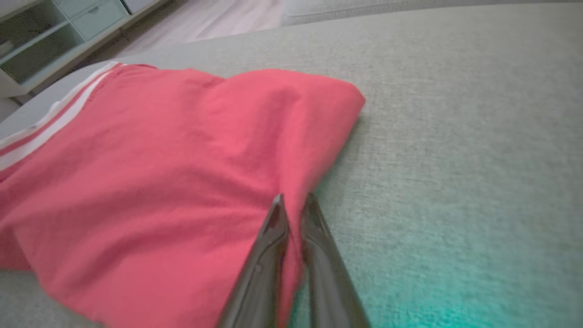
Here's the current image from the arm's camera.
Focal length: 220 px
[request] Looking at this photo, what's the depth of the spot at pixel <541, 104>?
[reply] That's 108 mm.
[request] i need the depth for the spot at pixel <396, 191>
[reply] I'd estimate 104 mm.
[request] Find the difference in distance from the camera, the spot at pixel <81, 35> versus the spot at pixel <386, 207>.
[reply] Approximately 1373 mm.
